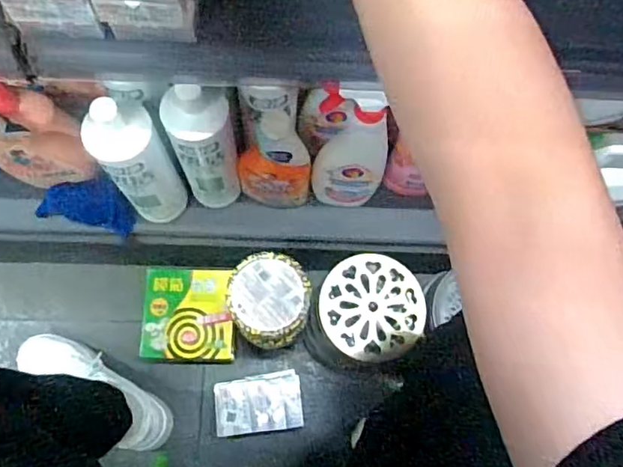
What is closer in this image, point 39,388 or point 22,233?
point 39,388

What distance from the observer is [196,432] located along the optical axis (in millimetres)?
844

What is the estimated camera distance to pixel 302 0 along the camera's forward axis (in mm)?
576

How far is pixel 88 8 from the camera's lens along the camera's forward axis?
41.7 centimetres

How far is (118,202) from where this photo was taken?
2.486ft

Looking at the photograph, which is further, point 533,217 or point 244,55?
point 244,55

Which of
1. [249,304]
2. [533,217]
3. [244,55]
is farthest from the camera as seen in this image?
[249,304]

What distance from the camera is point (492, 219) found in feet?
0.873

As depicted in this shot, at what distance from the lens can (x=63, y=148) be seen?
0.686 m

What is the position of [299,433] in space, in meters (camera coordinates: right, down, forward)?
(-0.019, 0.307, 0.834)

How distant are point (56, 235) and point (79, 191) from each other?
68 millimetres

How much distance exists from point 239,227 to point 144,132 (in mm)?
266

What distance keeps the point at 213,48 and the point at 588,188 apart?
463 mm

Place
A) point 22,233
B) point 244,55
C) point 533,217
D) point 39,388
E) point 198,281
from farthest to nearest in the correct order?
point 198,281 > point 22,233 > point 244,55 > point 39,388 > point 533,217

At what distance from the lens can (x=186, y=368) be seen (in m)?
0.924

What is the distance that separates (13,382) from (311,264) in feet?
1.385

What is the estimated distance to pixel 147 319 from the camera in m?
0.829

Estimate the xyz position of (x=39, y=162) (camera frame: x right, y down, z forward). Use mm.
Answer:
(-354, -93, 698)

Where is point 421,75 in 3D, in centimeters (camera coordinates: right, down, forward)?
(5.7, -8.1, 28.1)

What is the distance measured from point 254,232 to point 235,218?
0.035 m

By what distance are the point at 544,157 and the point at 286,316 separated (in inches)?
17.86

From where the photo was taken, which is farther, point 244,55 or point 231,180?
point 231,180

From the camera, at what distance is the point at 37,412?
0.539 meters
